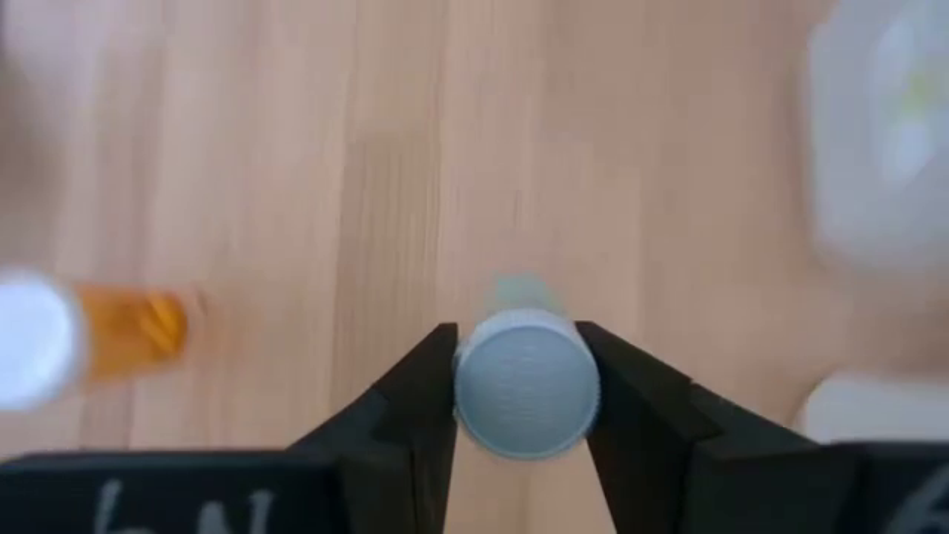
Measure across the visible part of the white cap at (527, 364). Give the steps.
Actual size ≈ 2.6 cm
Opposite edges: (527, 309), (527, 459)
Apparent size = 459 − 309 = 150 px
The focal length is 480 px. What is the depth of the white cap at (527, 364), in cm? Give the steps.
Distance = focal length × actual size ÷ apparent size = 480 × 2.6 ÷ 150 = 8.3 cm
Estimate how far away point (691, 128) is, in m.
0.22
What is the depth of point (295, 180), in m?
0.23
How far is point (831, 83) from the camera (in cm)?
22.4
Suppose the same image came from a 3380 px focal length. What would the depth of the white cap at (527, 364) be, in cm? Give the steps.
Distance = focal length × actual size ÷ apparent size = 3380 × 2.6 ÷ 150 = 58.6 cm
